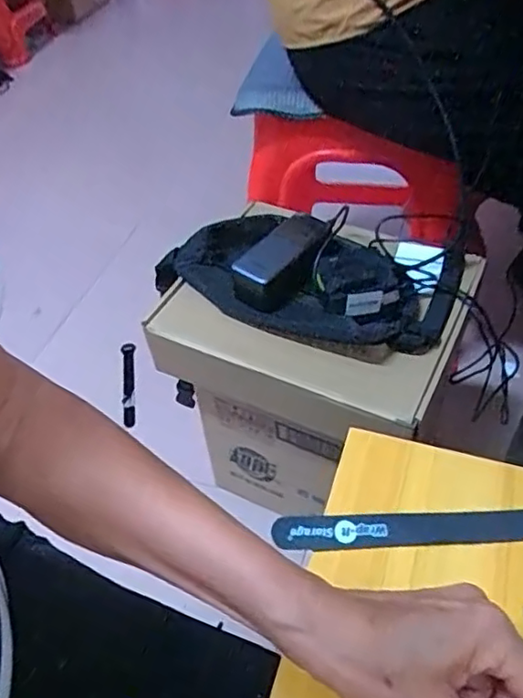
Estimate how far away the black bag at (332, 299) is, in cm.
70.0
